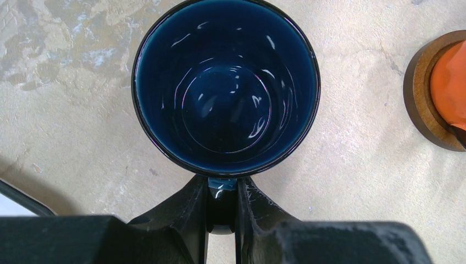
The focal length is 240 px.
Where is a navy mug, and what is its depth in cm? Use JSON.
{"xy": [225, 83], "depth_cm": 16.2}
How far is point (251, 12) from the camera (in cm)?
11.9
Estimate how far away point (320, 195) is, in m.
0.20
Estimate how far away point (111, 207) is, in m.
0.19
